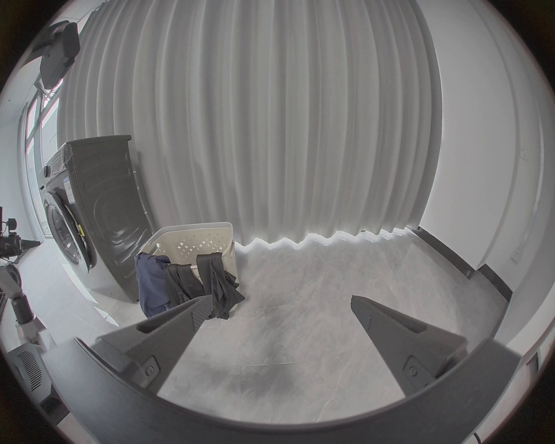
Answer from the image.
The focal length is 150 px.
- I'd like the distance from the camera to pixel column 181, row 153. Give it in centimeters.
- around 78.2 cm
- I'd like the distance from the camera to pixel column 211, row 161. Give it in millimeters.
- around 797 mm
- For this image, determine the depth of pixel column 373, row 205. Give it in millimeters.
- around 1053 mm
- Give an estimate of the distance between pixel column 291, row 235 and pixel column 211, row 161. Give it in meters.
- around 0.732 m
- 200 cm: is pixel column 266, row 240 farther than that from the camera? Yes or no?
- no
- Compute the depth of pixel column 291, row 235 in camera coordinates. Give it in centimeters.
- around 110.0 cm
